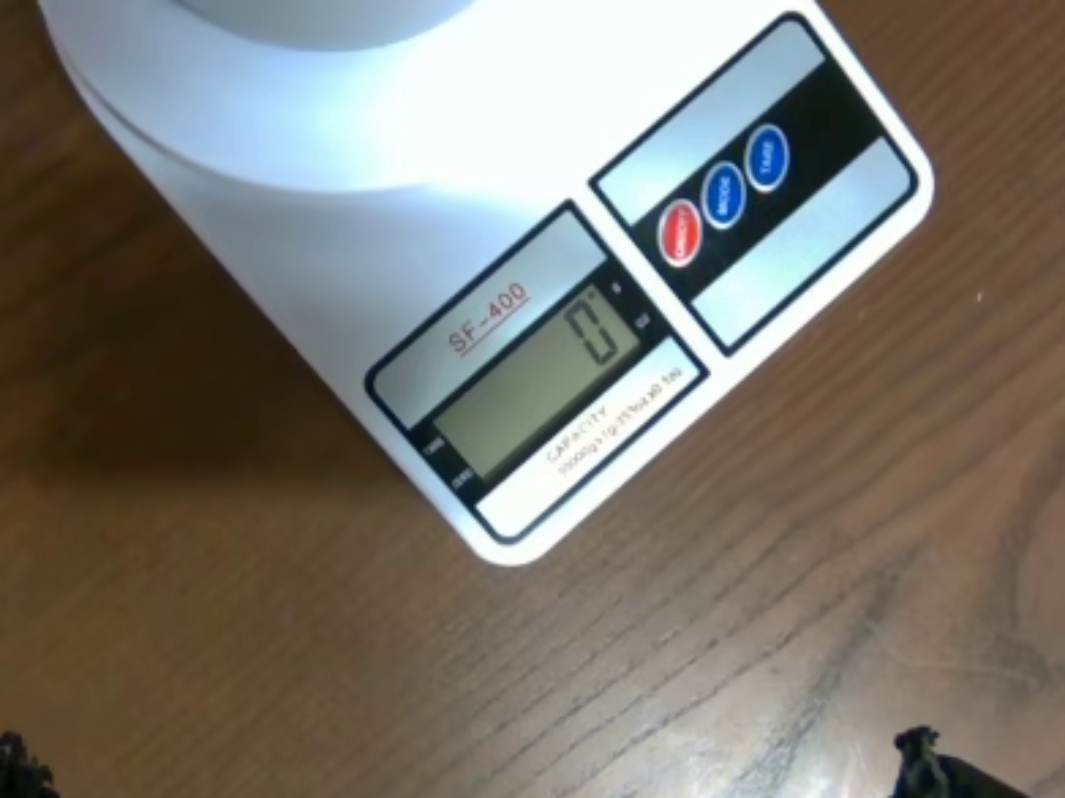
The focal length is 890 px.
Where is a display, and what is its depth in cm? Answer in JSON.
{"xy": [576, 349], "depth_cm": 21.7}
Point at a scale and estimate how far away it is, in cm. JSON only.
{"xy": [540, 200], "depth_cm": 21.3}
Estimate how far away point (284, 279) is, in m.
0.210
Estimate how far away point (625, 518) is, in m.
0.236
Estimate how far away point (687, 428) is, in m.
0.236
